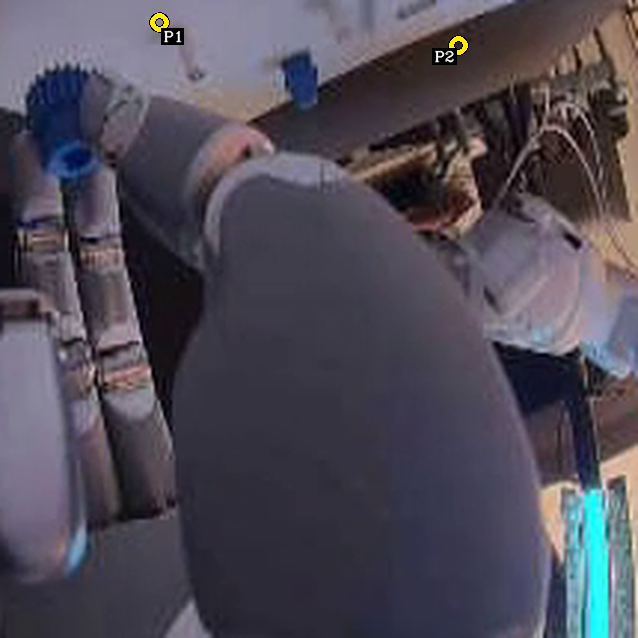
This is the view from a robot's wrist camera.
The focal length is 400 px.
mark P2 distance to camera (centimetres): 30.8
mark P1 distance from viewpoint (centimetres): 13.3
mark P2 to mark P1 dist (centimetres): 27.0
